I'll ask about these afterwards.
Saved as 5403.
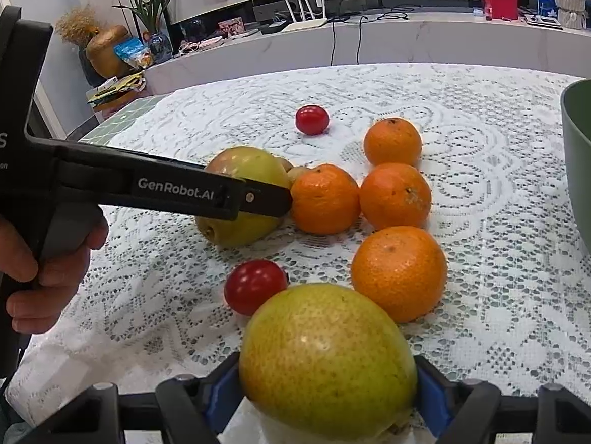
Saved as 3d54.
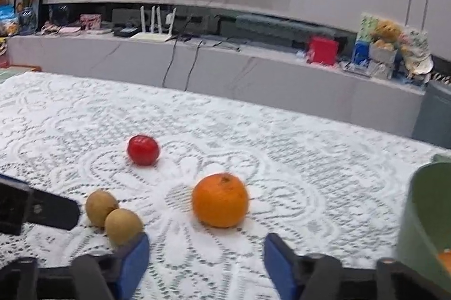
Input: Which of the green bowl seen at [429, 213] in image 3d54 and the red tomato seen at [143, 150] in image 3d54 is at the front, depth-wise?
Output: the green bowl
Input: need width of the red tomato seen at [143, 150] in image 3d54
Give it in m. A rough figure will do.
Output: about 0.03 metres
